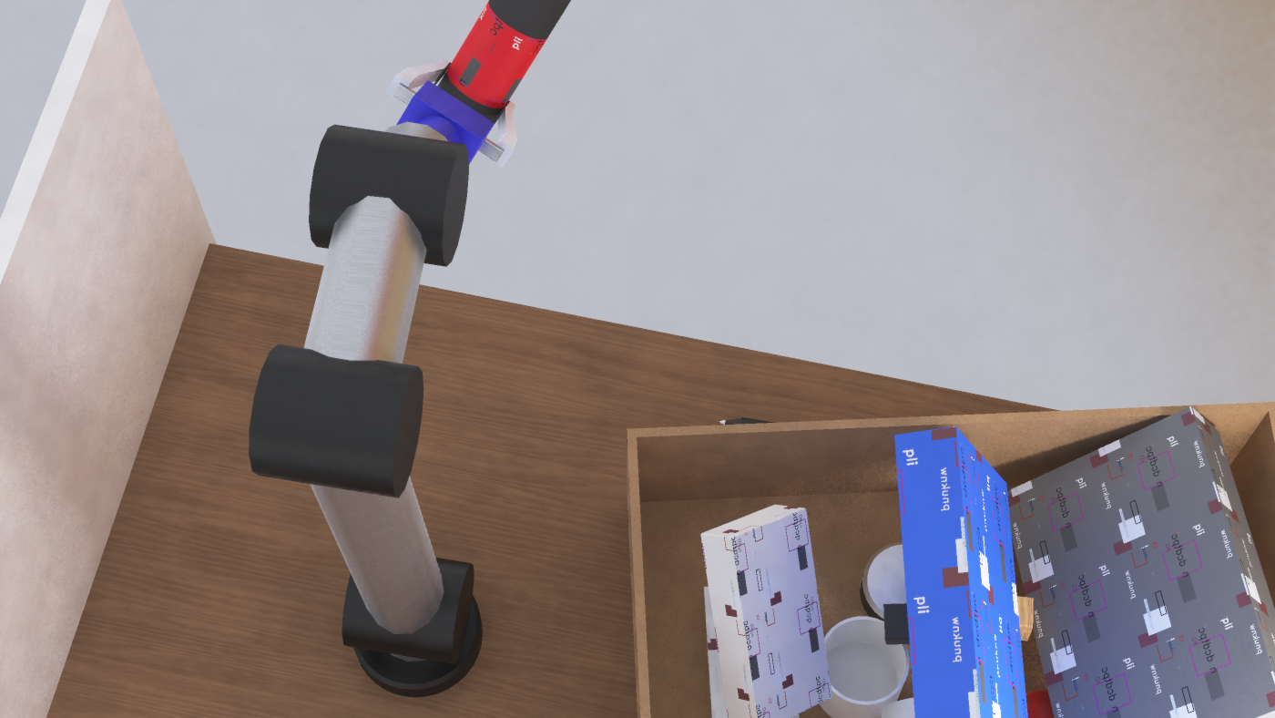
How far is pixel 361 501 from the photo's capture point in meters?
1.516

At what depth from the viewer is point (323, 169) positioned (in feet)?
5.021

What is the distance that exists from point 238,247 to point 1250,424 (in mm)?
1571

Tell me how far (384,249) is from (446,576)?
456mm

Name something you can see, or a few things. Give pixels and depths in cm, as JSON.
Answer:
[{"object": "box", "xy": [767, 614], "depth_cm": 181.0}]

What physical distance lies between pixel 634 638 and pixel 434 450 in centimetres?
28.7

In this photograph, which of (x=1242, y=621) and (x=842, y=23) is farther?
(x=842, y=23)

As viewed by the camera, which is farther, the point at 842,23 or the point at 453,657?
the point at 842,23

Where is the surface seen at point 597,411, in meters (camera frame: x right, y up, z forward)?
(-0.040, -0.053, 2.085)

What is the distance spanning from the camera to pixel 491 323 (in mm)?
2126

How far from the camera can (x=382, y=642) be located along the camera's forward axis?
6.128 feet

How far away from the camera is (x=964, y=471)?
1.726 m

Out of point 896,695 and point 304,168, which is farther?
point 304,168

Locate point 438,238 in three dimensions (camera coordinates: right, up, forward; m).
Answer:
(-0.148, 0.090, 1.533)

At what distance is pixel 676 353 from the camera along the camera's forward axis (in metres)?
2.112

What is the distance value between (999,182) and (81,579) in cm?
156.7

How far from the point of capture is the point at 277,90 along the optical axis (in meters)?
3.089

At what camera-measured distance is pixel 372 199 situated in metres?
1.527
